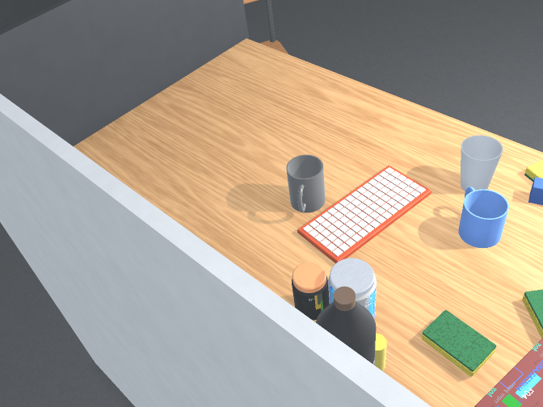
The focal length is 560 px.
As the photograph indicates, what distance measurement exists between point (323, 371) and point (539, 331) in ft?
2.490

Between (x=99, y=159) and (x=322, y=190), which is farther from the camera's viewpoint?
(x=99, y=159)

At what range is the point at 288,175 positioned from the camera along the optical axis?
4.117 ft

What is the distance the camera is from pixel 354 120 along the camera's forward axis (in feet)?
5.032

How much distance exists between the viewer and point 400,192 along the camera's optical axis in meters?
1.300

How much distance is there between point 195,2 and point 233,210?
0.735 meters

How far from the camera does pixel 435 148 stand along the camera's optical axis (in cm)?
141.9

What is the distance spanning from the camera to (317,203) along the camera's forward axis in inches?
51.14

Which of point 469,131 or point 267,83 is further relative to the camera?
point 267,83

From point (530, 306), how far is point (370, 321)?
0.423m

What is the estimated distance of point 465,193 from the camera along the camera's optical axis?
1.228m

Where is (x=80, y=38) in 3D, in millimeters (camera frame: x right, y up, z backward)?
(-510, 441, -1466)

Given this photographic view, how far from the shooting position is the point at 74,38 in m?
1.454

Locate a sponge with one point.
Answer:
(458, 342)

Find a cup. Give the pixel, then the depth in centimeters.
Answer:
(477, 168), 122.5 centimeters

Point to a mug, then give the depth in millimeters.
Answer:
[481,227], 1141 millimeters

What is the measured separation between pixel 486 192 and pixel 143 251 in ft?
2.720

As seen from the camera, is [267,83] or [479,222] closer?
[479,222]

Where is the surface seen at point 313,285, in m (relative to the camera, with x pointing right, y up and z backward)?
(0.078, -0.152, -1.033)

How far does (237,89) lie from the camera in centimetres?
170.8
